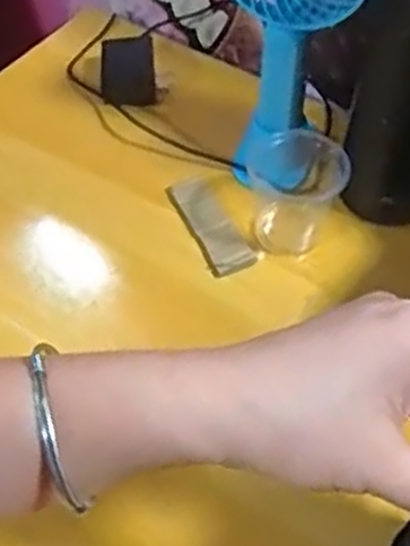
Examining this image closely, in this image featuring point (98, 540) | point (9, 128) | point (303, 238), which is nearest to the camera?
point (98, 540)

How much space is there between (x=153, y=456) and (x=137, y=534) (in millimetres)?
170

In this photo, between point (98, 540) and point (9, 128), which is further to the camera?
point (9, 128)

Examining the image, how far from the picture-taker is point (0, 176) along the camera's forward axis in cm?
61.2

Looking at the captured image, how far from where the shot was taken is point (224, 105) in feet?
2.209

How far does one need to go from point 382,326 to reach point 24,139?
420 mm

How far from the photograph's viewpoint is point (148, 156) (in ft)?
2.037

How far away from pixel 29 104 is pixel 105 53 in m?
0.079

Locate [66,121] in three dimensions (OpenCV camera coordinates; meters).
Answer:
(-0.109, -0.119, 0.640)

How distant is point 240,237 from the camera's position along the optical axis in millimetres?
568

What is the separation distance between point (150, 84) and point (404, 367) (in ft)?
1.452

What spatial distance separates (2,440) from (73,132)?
39.5cm

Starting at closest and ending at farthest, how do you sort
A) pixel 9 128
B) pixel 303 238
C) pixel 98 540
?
pixel 98 540, pixel 303 238, pixel 9 128

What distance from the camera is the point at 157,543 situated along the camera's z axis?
428 millimetres

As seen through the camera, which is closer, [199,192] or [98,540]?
[98,540]

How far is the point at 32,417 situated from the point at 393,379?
12.0 centimetres

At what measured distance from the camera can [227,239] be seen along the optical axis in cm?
56.2

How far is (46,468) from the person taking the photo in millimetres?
276

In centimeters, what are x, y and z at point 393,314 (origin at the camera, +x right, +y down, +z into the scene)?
(6.4, 1.4, 28.0)

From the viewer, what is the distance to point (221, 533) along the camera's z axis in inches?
16.89

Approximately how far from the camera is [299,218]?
1.818ft

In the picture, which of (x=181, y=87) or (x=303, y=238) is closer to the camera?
(x=303, y=238)

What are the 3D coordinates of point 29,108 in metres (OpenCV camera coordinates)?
(-0.138, -0.130, 0.645)
